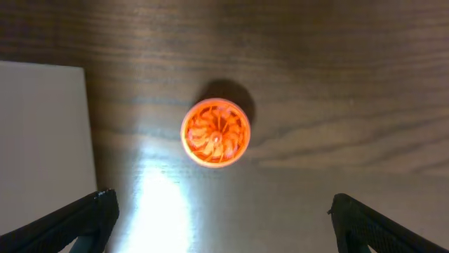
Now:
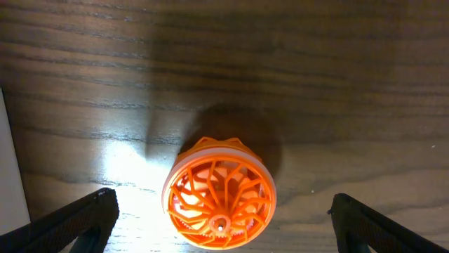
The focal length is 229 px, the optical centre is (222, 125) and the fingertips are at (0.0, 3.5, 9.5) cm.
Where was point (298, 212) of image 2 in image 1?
[269, 152]
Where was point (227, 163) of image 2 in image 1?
[219, 107]
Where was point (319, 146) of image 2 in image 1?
[279, 103]
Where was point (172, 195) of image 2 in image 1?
[187, 128]
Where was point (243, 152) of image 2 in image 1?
[228, 101]
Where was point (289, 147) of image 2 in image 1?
[260, 104]
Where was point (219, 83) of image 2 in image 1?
[214, 65]
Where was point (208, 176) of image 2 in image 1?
[208, 116]
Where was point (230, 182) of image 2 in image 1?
[221, 119]
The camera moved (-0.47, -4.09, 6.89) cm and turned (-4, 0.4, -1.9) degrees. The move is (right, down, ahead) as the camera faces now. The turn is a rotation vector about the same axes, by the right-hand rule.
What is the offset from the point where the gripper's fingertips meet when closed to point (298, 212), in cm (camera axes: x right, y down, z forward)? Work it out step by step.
In image 1: (269, 152)
Lens distortion: small
Corrected for the turn = (269, 152) rotated by (4, -0.4, 1.9) degrees = (266, 137)
Shift in y = 137 - 212 = -75 px
Pixels from centre = 137 - 125 = 12 px
Depth = (focal length * move down - pixels from centre * move ahead) / shift = (229 * (-4.09) - 12 * 6.89) / (-75) = (-936.61 - 82.68) / (-75) = -1019.29 / (-75) = 13.6 cm
Right of the camera = (x - centre x) * depth / focal length = (298 - 222) * 13.6 / 229 = 4.5 cm
Down from the camera = (y - centre y) * depth / focal length = (212 - 125) * 13.6 / 229 = 5.2 cm
Offset = (right, down, depth) - fingertips = (4.5, 5.2, 13.6) - (0.0, 3.5, 9.5) = (4.5, 1.7, 4.1) cm
If I closed now, would that point be between the fingertips? no
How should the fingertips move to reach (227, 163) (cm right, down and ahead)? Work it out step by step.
In image 1: (219, 107)
Lens distortion: small
Corrected for the turn = (219, 107) rotated by (4, -0.4, 1.9) degrees = (218, 91)
Shift in y = 91 - 163 = -72 px
Pixels from centre = 91 - 125 = -34 px
Depth = (focal length * move down - pixels from centre * move ahead) / shift = (229 * (-4.09) - (-34) * 6.89) / (-72) = (-936.61 - (-234.26)) / (-72) = -702.35 / (-72) = 9.8 cm
Right of the camera = (x - centre x) * depth / focal length = (227 - 222) * 9.8 / 229 = 0.2 cm
Down from the camera = (y - centre y) * depth / focal length = (163 - 125) * 9.8 / 229 = 1.6 cm
Offset = (right, down, depth) - fingertips = (0.2, 1.6, 9.8) - (0.0, 3.5, 9.5) = (0.2, -1.9, 0.3) cm
If I closed now, would that point be between the fingertips? maybe
